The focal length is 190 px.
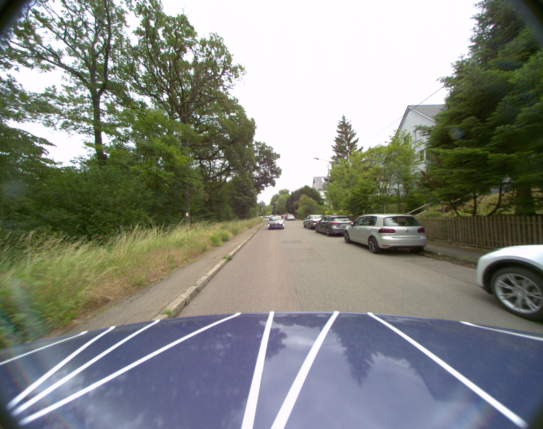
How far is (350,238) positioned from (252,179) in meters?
36.2

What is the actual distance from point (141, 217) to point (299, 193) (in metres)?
48.6

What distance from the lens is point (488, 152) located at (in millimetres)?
5852

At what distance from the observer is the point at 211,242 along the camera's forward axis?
31.0 feet

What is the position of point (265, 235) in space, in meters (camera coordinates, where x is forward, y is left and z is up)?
(15.66, 0.60, -1.53)

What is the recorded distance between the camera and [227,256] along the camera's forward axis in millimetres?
7345

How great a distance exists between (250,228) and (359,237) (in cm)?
1556

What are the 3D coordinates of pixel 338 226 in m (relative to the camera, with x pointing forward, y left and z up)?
(12.21, -4.21, -0.61)

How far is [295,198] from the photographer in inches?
2245

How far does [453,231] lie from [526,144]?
3.58 metres

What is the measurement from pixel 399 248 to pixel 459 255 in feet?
7.44

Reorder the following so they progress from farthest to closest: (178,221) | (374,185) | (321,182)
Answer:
1. (321,182)
2. (374,185)
3. (178,221)

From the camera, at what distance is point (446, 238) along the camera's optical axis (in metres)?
7.72

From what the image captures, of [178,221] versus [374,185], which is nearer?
[178,221]

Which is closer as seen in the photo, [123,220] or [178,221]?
[123,220]

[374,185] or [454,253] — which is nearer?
[454,253]

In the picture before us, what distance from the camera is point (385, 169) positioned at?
1561 cm

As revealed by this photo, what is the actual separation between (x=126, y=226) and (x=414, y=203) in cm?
1910

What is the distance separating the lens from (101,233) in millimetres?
8928

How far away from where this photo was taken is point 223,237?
1127cm

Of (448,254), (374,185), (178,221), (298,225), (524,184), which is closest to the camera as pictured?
(524,184)

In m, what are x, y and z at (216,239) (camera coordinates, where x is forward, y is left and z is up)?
(9.70, 2.88, -1.18)

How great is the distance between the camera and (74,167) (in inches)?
701
